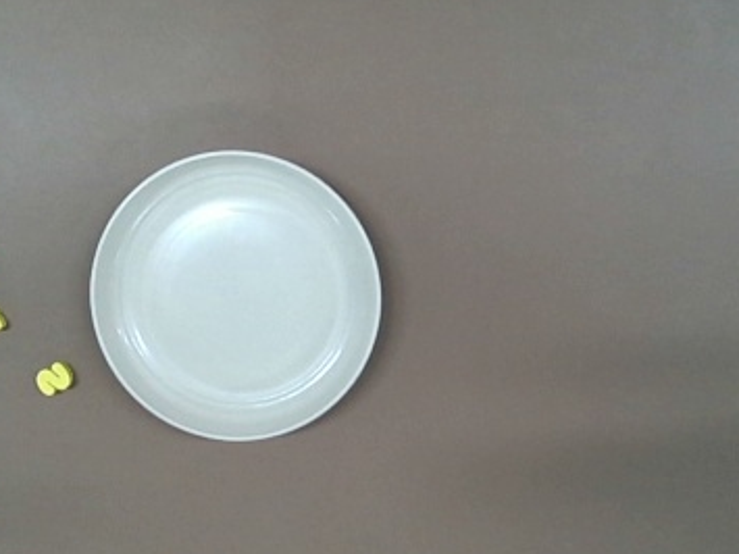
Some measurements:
10 inches of clearance, enough for the beige plate at (234, 294)? Write 1 for yes and 0 for no.
Answer:
1
From where this photo was taken, how far away is the beige plate at (234, 294)? Use a full sentence.
Answer:
Seen from the camera, the beige plate at (234, 294) lies at a depth of 22.3 inches.
